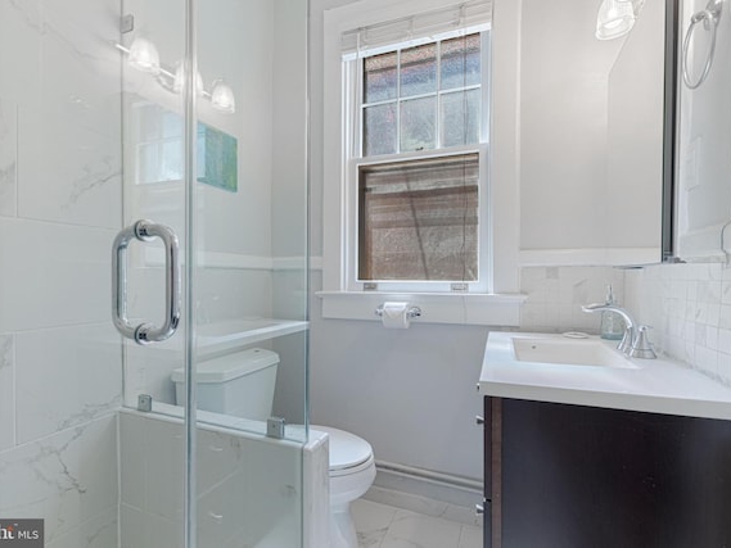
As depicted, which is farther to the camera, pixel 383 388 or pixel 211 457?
pixel 383 388

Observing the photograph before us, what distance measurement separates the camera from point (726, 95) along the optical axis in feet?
2.71

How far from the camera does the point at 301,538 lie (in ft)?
3.31

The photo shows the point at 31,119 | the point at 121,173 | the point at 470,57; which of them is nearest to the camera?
the point at 31,119

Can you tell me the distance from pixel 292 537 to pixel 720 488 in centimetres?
96

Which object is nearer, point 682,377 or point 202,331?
point 682,377

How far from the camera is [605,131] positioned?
145cm

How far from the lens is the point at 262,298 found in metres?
1.34

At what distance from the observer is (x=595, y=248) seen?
1.48 metres

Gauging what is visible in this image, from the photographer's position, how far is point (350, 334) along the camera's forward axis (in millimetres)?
1812

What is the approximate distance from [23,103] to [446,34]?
1.52 meters

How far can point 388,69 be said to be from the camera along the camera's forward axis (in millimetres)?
1827

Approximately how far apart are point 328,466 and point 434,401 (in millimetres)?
704

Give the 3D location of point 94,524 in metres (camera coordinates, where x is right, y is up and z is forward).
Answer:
(-0.78, -0.72, 1.12)

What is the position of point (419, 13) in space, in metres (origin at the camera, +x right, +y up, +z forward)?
(0.24, 1.13, 1.69)

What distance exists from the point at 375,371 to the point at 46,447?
115 cm

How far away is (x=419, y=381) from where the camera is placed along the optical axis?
1.68 meters

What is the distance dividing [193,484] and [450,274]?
3.97 feet

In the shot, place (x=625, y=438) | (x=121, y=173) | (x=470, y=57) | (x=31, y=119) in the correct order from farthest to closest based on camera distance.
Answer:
(x=470, y=57) → (x=121, y=173) → (x=31, y=119) → (x=625, y=438)

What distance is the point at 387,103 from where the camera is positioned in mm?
1831

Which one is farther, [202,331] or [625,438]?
[202,331]

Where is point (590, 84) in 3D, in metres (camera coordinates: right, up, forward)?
(0.85, 0.72, 1.47)

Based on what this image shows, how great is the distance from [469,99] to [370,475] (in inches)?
61.1
